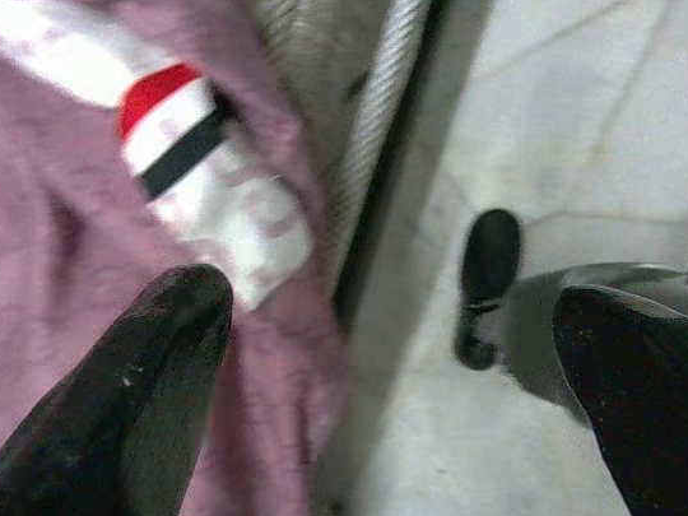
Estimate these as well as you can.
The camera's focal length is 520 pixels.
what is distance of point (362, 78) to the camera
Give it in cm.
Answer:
20.8 cm.
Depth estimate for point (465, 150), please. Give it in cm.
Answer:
58.9 cm.
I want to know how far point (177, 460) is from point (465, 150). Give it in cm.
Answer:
55.8 cm.
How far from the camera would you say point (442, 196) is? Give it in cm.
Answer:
60.0 cm.
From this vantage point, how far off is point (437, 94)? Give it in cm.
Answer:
58.6 cm.
